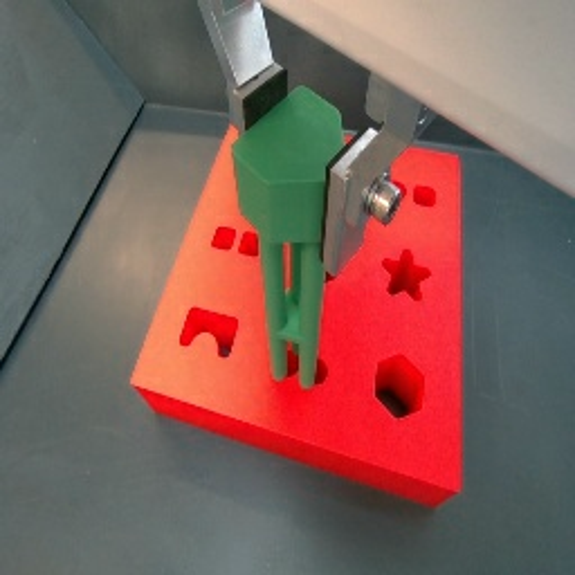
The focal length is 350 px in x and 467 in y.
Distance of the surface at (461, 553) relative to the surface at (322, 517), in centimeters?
around 9.6 centimeters

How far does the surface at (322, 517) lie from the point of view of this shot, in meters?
around 0.252 meters

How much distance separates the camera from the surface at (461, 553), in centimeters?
around 23.8 centimeters

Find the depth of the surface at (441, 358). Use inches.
around 9.7 inches

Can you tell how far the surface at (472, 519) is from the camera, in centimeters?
around 24.6 centimeters

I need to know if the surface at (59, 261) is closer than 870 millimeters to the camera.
yes

